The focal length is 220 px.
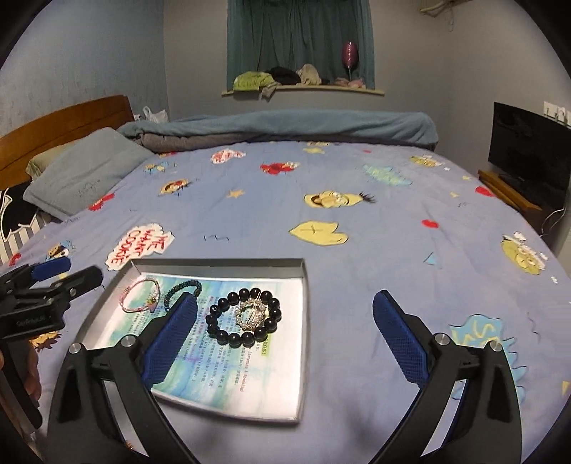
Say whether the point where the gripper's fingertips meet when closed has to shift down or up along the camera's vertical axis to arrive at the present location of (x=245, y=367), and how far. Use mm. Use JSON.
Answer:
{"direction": "down", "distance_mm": 100}

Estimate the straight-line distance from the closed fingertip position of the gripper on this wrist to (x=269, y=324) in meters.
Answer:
0.115

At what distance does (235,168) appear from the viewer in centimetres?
72.4

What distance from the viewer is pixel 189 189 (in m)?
0.607

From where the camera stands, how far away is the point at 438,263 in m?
0.279

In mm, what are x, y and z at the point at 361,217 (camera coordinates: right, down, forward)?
(155, -32, 410)

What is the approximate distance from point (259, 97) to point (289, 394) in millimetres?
2299

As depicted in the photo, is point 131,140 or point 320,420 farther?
point 131,140

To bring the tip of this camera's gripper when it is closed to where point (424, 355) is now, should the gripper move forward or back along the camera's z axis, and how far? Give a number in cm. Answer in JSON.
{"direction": "back", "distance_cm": 7.2}

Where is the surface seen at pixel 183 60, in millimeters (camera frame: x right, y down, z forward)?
(-1044, -1842, 1604)

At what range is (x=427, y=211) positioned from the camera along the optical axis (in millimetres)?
408

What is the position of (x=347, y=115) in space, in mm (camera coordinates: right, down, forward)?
(326, -595, 960)

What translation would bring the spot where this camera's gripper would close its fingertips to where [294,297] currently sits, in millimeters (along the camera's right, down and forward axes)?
(14, 42, 135)

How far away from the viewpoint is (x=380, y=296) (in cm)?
10.1

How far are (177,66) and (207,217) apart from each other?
2.332m

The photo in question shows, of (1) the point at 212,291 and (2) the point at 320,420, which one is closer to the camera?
(2) the point at 320,420

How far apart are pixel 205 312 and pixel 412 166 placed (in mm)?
761

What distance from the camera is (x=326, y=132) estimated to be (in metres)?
0.965

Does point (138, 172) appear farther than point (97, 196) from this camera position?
Yes

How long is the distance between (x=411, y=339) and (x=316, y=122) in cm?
108.7

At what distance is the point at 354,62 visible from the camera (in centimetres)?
188.0

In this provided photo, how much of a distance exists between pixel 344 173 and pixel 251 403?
608 millimetres

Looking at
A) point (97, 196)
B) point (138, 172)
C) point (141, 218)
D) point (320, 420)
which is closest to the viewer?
point (320, 420)

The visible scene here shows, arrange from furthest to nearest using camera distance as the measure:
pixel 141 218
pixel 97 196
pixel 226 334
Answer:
pixel 97 196 → pixel 141 218 → pixel 226 334

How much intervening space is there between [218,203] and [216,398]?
0.434 meters

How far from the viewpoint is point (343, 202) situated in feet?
1.536

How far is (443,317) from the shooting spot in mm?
201
